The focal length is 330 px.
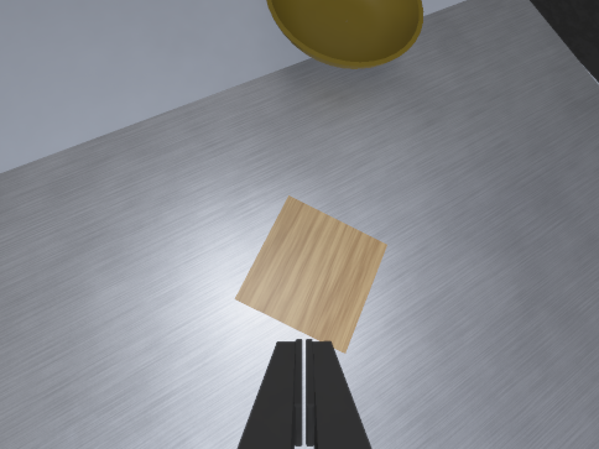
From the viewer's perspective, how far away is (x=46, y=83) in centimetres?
18.0

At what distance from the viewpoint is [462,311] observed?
18.0 cm

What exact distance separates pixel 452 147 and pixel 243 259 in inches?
5.70

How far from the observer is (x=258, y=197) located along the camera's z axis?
180 millimetres

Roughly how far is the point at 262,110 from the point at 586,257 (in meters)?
0.21

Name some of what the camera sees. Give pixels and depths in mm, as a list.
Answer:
- bowl (343, 3): 216 mm
- block (313, 273): 129 mm

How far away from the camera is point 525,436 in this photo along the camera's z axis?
169mm

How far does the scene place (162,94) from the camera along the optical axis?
0.19 meters

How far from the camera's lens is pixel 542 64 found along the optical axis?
232 mm

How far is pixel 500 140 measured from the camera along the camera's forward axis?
0.691 feet

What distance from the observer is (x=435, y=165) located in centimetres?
20.0

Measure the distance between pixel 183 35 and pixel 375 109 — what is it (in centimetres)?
12.6

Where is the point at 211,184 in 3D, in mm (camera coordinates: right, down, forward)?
(-47, -22, 179)

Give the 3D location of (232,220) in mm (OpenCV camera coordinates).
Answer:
(-35, -2, 175)

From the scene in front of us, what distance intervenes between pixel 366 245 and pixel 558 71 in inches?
8.83
